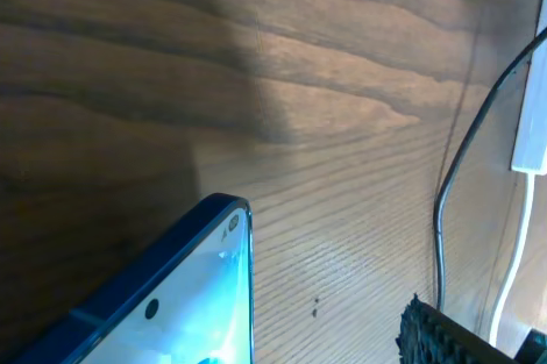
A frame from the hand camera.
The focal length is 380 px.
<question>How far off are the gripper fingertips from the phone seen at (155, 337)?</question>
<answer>3.0 cm</answer>
